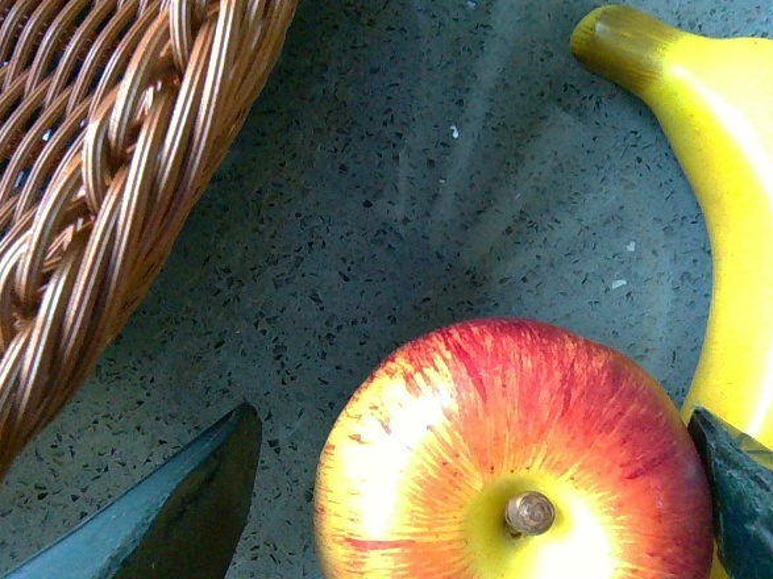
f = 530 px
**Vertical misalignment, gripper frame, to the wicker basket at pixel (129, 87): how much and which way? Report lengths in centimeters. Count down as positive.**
-6.0

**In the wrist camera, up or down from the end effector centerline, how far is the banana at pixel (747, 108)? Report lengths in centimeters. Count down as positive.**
-4.8

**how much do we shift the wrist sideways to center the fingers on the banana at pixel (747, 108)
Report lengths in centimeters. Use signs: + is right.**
+7.4

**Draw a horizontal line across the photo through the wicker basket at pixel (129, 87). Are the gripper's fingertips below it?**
yes

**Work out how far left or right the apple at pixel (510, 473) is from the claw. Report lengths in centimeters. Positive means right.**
+0.4

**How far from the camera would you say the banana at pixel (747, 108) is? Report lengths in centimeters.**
13.1

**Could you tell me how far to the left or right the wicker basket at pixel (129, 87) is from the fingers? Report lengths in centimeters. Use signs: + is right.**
-5.1

